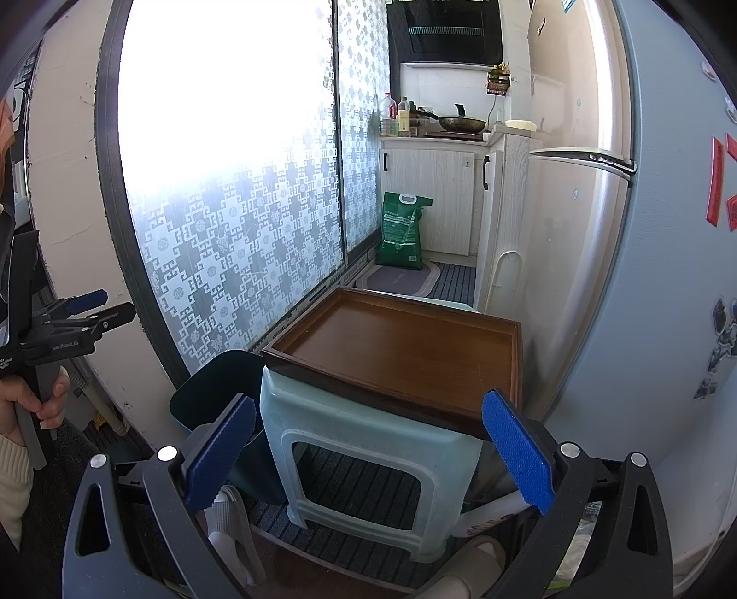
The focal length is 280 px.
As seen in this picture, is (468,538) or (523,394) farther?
(468,538)

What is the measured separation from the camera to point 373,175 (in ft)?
5.04

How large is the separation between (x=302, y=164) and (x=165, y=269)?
1.960 ft

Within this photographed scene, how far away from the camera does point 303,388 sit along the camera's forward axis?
28.7 centimetres

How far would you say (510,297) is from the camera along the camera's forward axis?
0.67m

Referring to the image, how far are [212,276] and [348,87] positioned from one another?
111.0 centimetres

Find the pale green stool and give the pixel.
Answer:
(364, 461)

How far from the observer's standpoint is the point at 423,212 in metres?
1.52

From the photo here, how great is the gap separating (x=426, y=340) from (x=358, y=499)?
451mm

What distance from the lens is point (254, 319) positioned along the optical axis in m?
0.80

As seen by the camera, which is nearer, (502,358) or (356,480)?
(502,358)

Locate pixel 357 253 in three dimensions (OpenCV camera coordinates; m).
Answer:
(-0.054, -0.302, 1.470)

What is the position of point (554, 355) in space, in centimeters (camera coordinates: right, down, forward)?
(20.7, 4.9, 26.1)

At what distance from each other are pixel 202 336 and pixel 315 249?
22.60 inches

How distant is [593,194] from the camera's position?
6.82 inches

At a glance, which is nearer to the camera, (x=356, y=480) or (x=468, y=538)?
(x=468, y=538)

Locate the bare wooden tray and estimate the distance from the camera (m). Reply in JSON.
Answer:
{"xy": [401, 353], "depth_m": 0.323}

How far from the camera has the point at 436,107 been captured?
152.0 cm

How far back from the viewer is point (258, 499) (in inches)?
19.51
